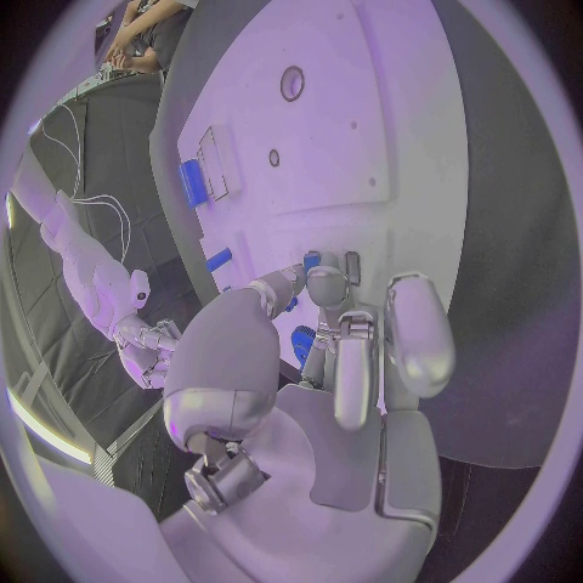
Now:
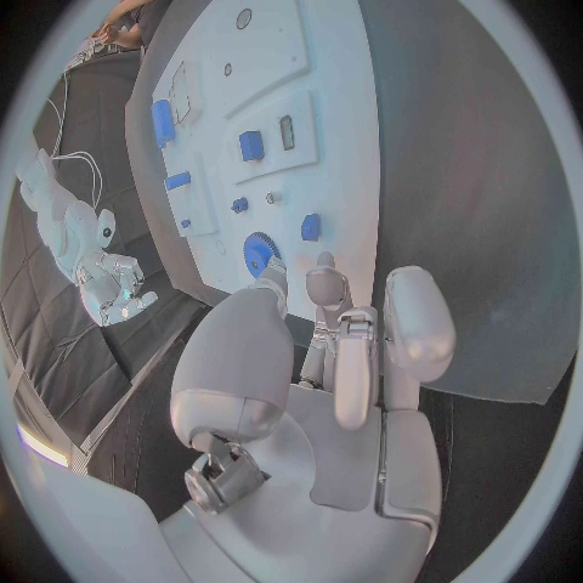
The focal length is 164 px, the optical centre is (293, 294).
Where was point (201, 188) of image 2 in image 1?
[245, 271]
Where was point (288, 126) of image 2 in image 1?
[358, 262]
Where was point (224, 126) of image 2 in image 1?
[272, 220]
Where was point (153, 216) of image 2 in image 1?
[187, 257]
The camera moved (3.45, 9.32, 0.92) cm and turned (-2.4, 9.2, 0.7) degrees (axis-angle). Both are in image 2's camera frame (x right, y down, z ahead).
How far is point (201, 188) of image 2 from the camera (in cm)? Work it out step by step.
In image 1: (245, 271)
Lens distortion: too large to triangulate
Depth by eye ≈ 20.7 cm
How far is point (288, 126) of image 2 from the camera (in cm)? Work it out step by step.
In image 1: (358, 262)
Lens distortion: small
With the camera's turn undone = (358, 262) rotated by (2.4, -9.2, -0.7) degrees = (329, 256)
Parallax in y = 256 - 126 = 130 px
Pixels from centre = 256 - 294 = -38 px
Depth = (focal length · move down - pixels from centre · move ahead) / parallax = (164 · 9.32 - (-38) · 0.92) / 130 = (1528.48 - (-34.96)) / 130 = 1563.44 / 130 = 12.0 cm
